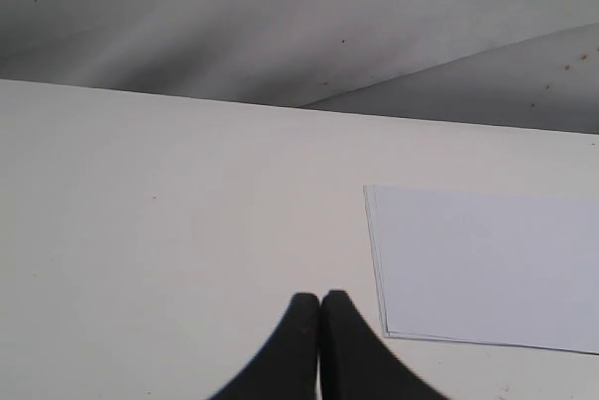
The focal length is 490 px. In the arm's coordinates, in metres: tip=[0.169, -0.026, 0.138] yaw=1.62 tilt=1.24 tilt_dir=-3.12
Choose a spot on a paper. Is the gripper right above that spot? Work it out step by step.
Paper: pixel (506, 267)
Going straight down, the gripper lands: below the picture
Gap right in the picture ≈ 0.180 m
Gap up in the picture ≈ 0.228 m
Picture right, in the arm's axes = (cos(yaw), sin(yaw)) = (cos(1.62), sin(1.62)) = (-0.049, 0.999)
Picture up, in the arm's axes = (-sin(yaw), cos(yaw)) = (-0.999, -0.049)
Move = gap right · picture right + gap up · picture up = 0.180 · (-0.049, 0.999) + 0.228 · (-0.999, -0.049) = (-0.237, 0.169) m
Target = tip + move = (0.169, -0.026) + (-0.237, 0.169) = (-0.068, 0.143) m
Length of the move = √((-0.237)² + 0.169²) = 0.291 m
Lined up (within 0.02 m)? 0.291 ≥ 0.02, so no
